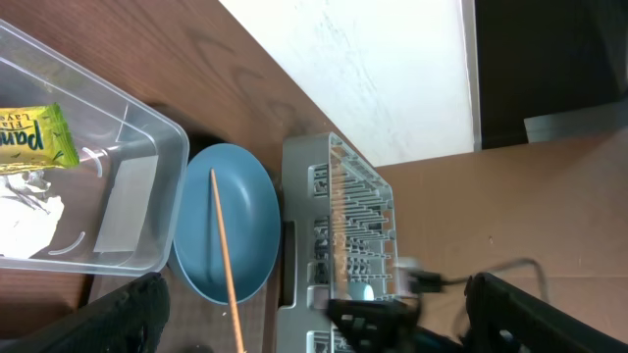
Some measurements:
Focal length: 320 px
Question for the scene: gripper goes 10 inches ahead in its facing direction — is the green-yellow wrapper still beyond it? No
How far must the arm move sideways so the gripper is aligned with the green-yellow wrapper? In inches, please. Reply in plain English. To be in line with the green-yellow wrapper, the fingertips should slide 8 inches left.
